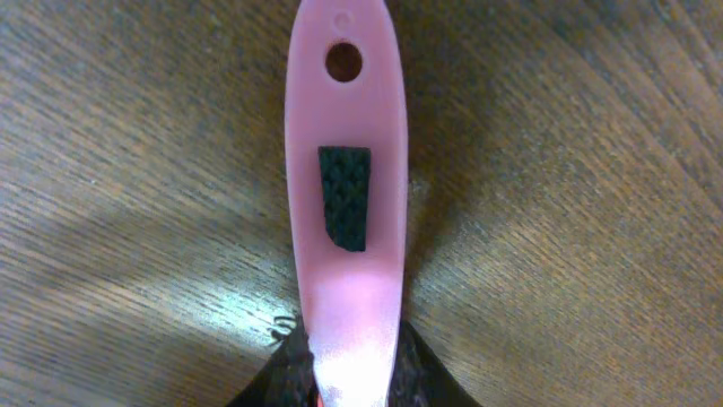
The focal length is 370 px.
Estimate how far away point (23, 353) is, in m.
0.09
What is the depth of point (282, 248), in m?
0.09
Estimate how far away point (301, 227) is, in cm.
6.9
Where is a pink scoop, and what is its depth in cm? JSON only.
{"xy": [350, 113], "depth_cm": 6.3}
